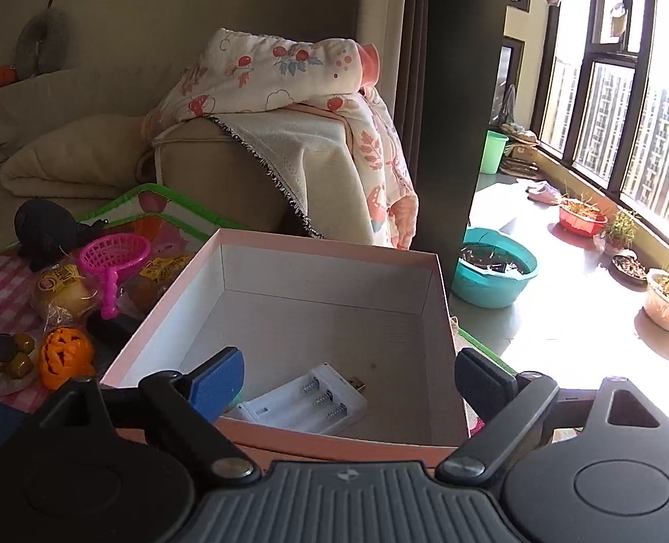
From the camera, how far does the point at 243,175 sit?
0.46 m

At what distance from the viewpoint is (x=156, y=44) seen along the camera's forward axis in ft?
3.56

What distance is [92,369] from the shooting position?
0.27 m

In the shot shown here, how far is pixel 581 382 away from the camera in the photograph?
3.365ft

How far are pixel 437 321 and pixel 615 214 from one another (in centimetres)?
234.6

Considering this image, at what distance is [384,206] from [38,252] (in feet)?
1.57

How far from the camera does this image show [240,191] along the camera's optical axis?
1.559 ft

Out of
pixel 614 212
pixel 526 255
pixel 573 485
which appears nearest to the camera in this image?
pixel 573 485

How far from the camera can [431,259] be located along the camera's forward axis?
33.0cm

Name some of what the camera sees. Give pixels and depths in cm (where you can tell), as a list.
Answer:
- pink-rimmed cardboard box [326, 239]
- white battery charger [305, 405]: 25.9 cm

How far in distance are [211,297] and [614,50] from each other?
2.92 m

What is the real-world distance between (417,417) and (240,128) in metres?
0.38

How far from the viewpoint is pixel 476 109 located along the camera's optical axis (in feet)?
3.04

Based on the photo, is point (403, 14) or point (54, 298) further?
point (403, 14)

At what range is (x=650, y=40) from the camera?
4.914ft

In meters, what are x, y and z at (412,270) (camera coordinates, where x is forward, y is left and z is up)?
(0.340, -0.068, 0.000)

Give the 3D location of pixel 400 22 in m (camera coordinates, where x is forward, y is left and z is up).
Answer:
(0.674, -0.131, 0.506)

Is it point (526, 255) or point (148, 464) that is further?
point (526, 255)
